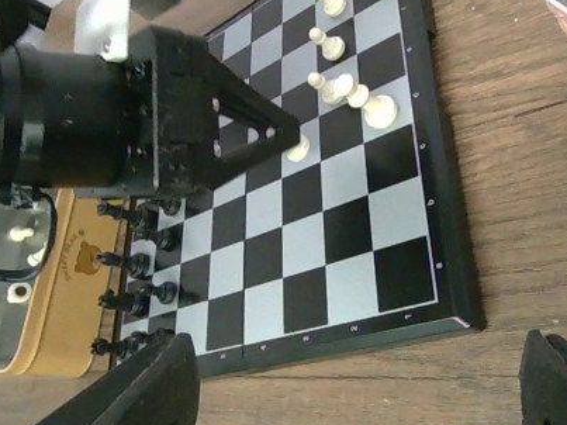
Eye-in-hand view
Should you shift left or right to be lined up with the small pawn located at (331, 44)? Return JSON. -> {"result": "left"}
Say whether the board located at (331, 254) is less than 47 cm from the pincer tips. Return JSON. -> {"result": true}
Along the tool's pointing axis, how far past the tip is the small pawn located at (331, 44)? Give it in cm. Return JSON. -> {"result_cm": 27.4}
